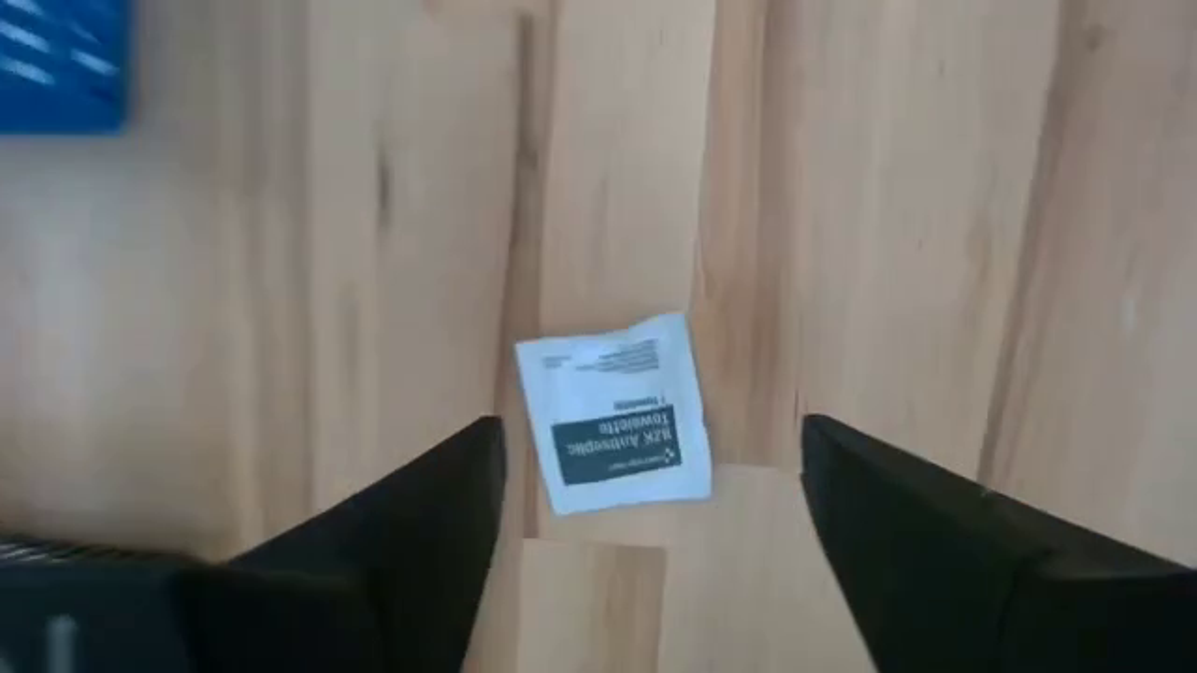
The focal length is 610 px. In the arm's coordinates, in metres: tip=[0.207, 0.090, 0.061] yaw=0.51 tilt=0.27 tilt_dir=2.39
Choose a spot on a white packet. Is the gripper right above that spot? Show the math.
White packet: at (612, 395)
Where the gripper would land: (658, 384)
Gap right in the image ≈ -0.014 m
Gap up in the image ≈ -0.002 m
Image right, in the arm's axes = (cos(yaw), sin(yaw)) = (cos(0.51), sin(0.51)) = (0.873, 0.488)
Image up, in the arm's axes = (-sin(yaw), cos(yaw)) = (-0.488, 0.873)
Move = gap right × image right + gap up × image up = -0.014 × (0.873, 0.488) + (-0.002) × (-0.488, 0.873) = (-0.011, -0.009) m
Target = tip + move = (0.207, 0.090) + (-0.011, -0.009) = (0.196, 0.081) m
Length of the move = √((-0.011)² + (-0.009)²) = 0.014 m
Lined up (within 0.02 m)? 0.014 < 0.02, so yes
